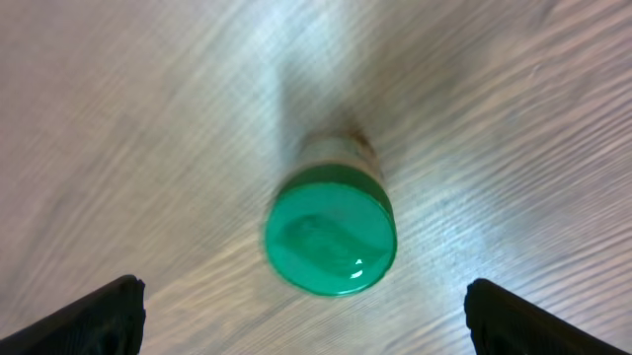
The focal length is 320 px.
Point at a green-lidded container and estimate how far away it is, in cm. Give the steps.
Location: (330, 240)
Endpoints: (268, 218), (392, 212)
Size in pixels = √((392 − 268)² + (218 − 212)²) = 124 px
Physical size ≈ 5.9 cm
Distance = focal length × physical size / size in pixels = 320 × 5.9 / 124 = 15.2 cm
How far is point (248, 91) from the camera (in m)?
0.217
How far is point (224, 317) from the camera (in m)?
0.298
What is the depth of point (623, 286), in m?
0.243
